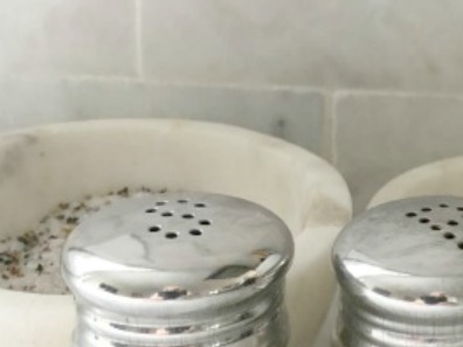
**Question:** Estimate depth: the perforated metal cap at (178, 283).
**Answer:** It's roughly 39.8 cm from the lens.

